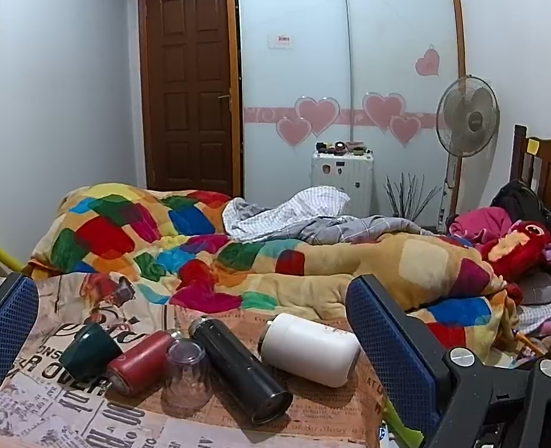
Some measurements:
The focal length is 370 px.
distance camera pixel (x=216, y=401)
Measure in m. 0.480 metres.
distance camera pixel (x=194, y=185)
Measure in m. 3.096 metres.
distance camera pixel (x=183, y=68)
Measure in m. 2.765 metres.
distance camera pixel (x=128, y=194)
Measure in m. 1.200 metres.
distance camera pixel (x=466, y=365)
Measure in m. 0.081 metres.
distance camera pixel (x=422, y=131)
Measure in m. 2.230 metres.
